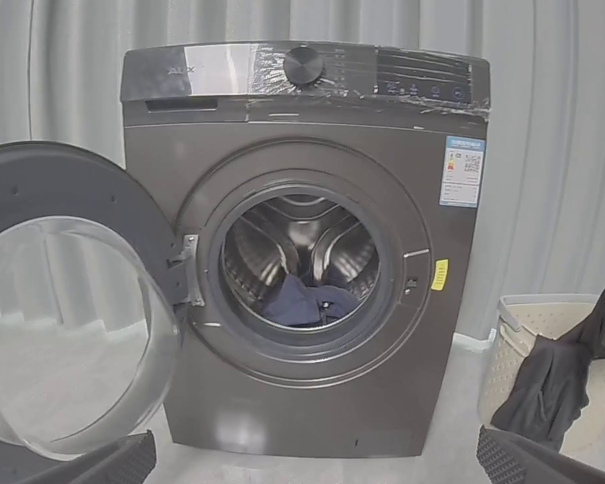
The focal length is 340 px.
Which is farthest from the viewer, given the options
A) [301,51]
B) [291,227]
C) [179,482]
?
[291,227]

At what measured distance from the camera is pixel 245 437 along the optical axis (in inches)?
27.46

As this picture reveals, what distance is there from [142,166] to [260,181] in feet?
0.666

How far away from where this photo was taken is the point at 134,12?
892mm

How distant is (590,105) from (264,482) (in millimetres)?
1579

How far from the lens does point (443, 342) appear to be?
23.99 inches

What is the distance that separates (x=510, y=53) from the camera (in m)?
0.948

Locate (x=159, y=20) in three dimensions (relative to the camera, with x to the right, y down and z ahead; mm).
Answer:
(-453, -708, 947)

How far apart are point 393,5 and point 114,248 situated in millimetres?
995

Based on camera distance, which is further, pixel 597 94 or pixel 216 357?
pixel 597 94

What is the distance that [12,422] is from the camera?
12.24 inches

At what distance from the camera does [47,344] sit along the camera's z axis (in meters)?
0.366

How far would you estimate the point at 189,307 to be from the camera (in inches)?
24.39

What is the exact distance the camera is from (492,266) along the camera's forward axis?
1.137 m

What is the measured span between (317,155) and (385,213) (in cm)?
14.5

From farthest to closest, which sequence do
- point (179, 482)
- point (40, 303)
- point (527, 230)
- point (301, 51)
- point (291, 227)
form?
point (527, 230), point (291, 227), point (179, 482), point (301, 51), point (40, 303)

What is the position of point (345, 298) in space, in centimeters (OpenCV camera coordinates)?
(10.3, 13.4, 81.5)

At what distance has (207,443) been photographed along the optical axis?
2.332ft

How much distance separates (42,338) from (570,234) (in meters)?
1.560

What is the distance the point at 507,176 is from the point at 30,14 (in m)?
1.709

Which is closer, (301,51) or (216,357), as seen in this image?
(301,51)

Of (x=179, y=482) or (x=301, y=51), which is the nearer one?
(x=301, y=51)

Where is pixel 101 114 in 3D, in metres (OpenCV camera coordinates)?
(-0.659, -0.426, 1.011)
